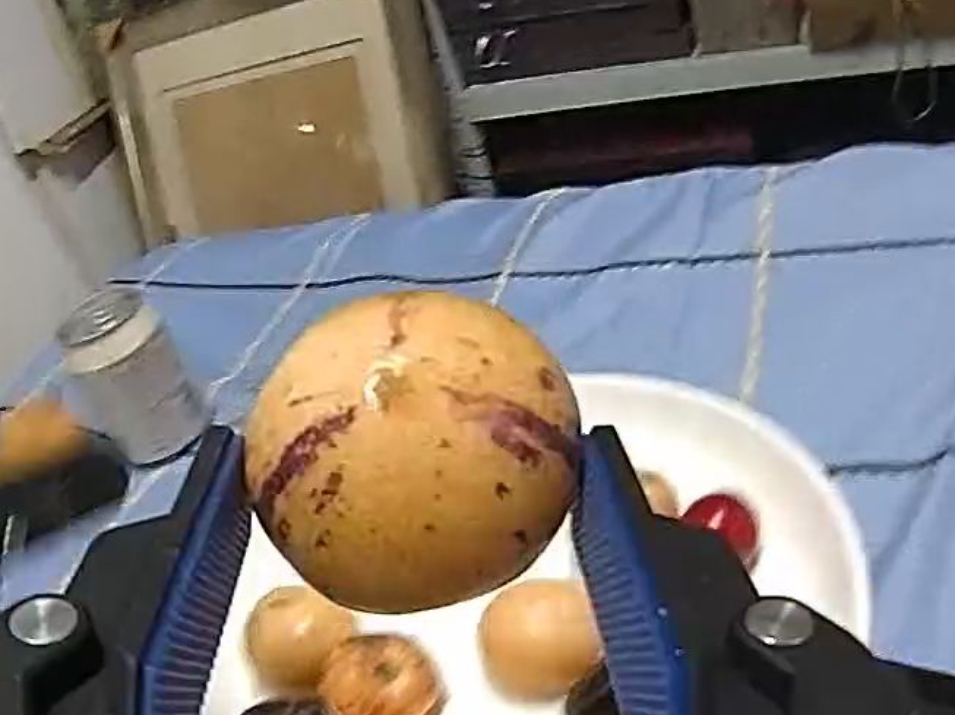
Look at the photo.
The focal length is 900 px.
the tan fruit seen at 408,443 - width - 42 mm
